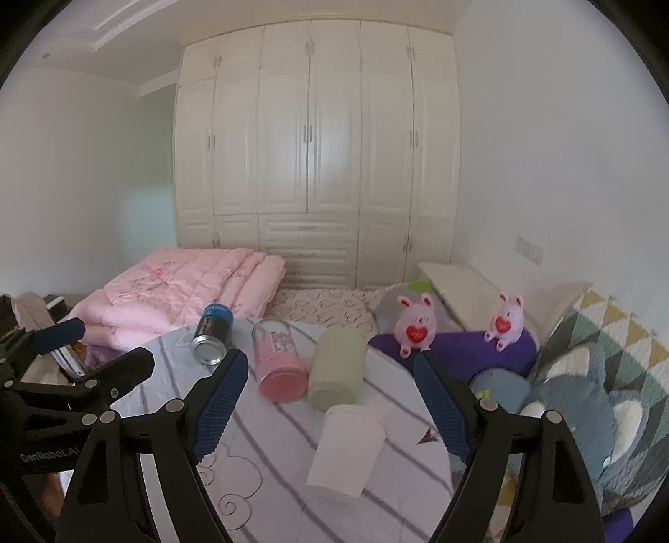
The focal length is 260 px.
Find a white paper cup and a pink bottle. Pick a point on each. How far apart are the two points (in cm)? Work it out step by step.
White paper cup: pixel (351, 440), depth ~ 21.8 cm
Pink bottle: pixel (282, 376), depth ~ 31.3 cm
Gap across the image ~ 8.9 cm
Depth gap = 31.3 - 21.8 = 9.5 cm
Straight-line distance = sqrt(gap across the image**2 + depth gap**2) = sqrt(8.9**2 + 9.5**2) = 13.0 cm
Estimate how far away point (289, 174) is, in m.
1.819
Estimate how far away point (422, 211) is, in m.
1.860
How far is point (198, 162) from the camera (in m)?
1.775
